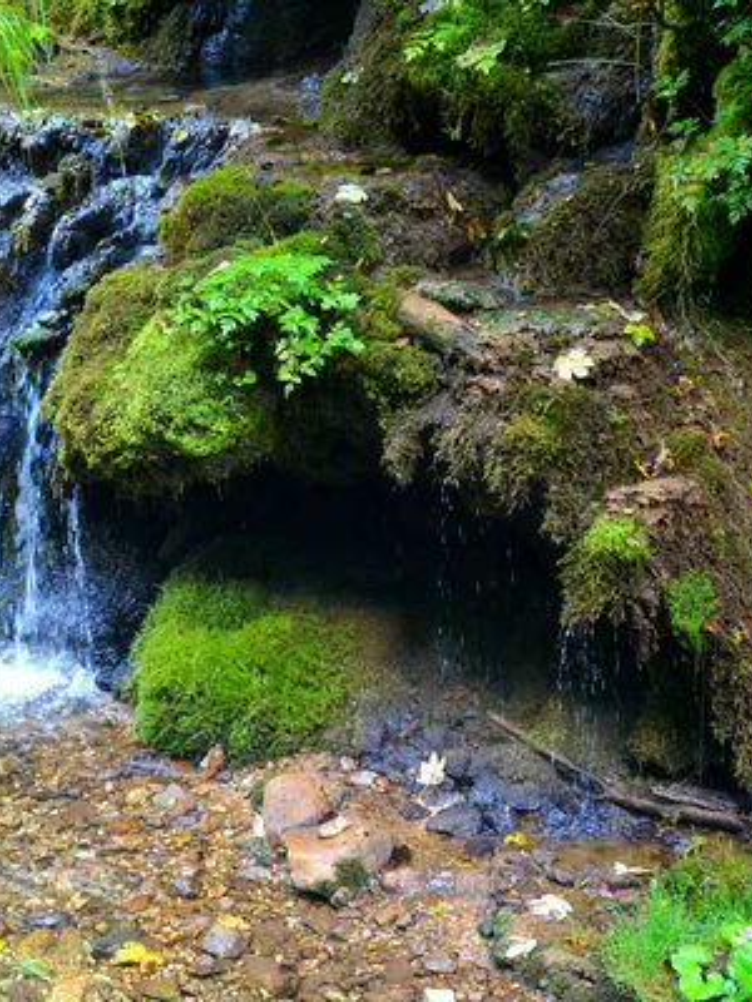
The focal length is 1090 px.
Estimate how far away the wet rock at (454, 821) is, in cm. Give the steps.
Opposite edges: (428, 831), (480, 812)
Actual size ≈ 23.5 cm
Size in the image = √((480 − 428)² + (831 − 812)²) = 55 px
Depth = focal length × actual size / size in the image = 1090 × 23.5 / 55 = 465.7 cm
